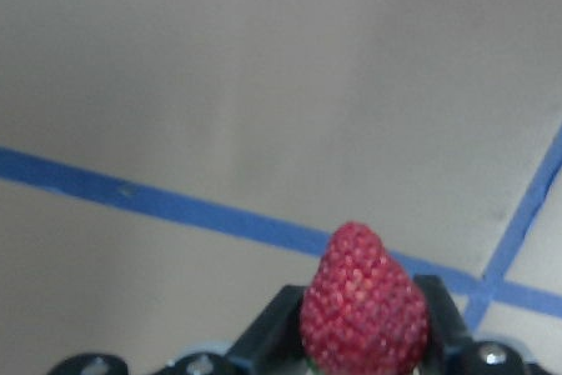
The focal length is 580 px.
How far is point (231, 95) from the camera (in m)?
0.167
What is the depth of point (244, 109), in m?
0.169
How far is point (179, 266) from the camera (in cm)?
18.5
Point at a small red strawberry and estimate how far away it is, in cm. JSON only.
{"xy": [364, 311], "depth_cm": 12.9}
